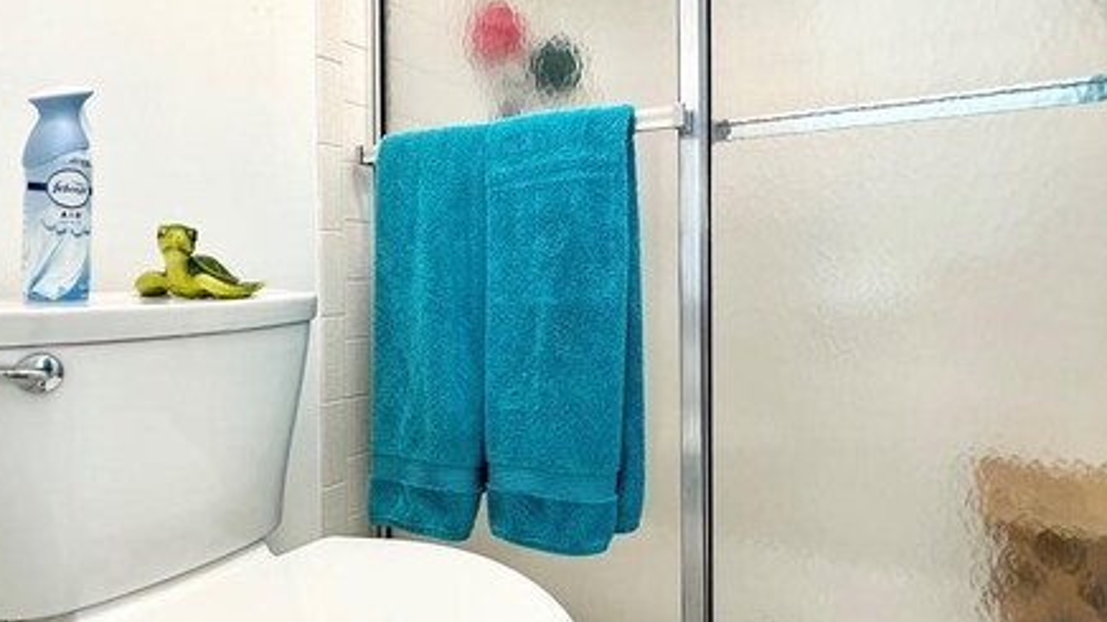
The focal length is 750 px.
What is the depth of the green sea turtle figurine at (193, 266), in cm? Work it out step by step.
Endpoints: (135, 281), (262, 285)
Actual size ~ 15.2 cm
Size in pixels = sqrt((262 - 135)**2 + (285 - 281)**2) = 127 px
Distance from the camera = focal length * actual size / size in pixels = 750 * 15.2 / 127 = 89.8 cm
